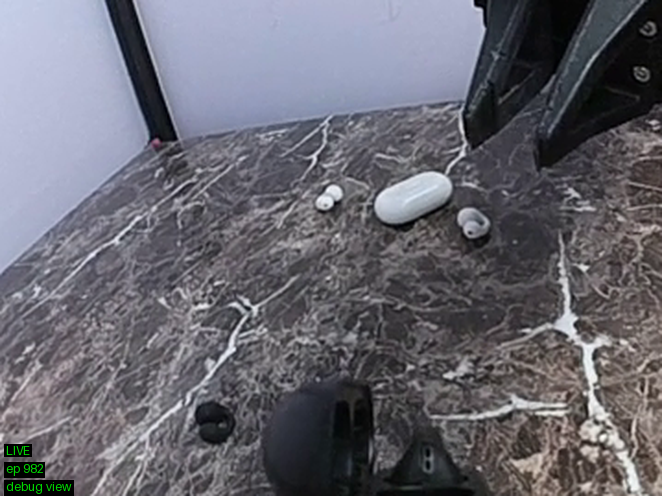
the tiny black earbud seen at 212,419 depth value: 35.0 cm
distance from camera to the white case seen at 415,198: 49.6 cm
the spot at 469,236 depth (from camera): 45.0 cm
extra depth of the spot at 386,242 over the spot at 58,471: 12.8 cm
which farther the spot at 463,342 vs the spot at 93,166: the spot at 93,166
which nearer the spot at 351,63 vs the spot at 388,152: the spot at 388,152
